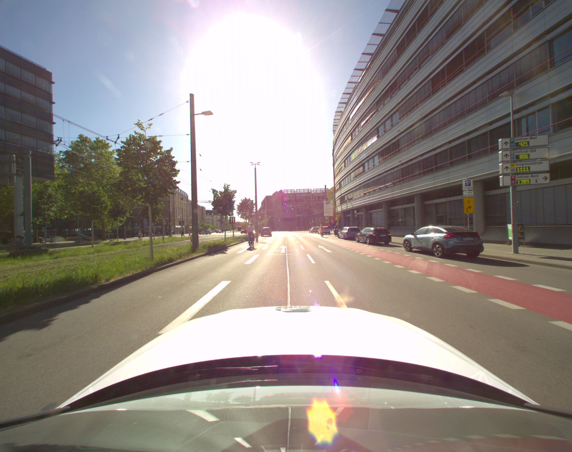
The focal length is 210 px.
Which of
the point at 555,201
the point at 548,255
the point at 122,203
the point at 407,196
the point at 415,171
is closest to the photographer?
the point at 548,255

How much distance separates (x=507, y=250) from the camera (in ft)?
35.6

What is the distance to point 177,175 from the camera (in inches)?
368

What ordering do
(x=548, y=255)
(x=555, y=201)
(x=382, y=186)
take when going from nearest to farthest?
(x=548, y=255)
(x=555, y=201)
(x=382, y=186)

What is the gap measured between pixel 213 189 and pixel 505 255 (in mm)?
20363

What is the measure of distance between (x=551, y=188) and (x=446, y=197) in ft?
22.8

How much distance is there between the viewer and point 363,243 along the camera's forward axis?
730 inches

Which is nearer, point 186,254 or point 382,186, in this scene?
point 186,254

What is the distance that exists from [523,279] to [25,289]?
40.1 feet

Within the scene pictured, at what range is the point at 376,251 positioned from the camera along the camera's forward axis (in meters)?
13.0

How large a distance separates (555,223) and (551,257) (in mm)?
5412

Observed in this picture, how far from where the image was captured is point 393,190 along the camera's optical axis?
79.8 feet

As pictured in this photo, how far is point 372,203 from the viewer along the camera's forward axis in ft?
98.2

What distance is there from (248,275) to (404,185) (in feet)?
69.6

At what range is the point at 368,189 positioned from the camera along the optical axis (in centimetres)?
3044

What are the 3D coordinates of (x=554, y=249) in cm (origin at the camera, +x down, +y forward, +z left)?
(118, 1037, -1283)

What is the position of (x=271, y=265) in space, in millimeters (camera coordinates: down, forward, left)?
(1615, 8656, 727)

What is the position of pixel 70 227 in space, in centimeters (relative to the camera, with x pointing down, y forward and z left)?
(95, 7494, 7698)

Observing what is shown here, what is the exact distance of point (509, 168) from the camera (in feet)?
32.1

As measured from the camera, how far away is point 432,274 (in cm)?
659

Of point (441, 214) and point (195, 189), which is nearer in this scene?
point (195, 189)

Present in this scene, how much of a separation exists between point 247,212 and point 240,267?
82.9 ft

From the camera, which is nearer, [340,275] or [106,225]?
[340,275]
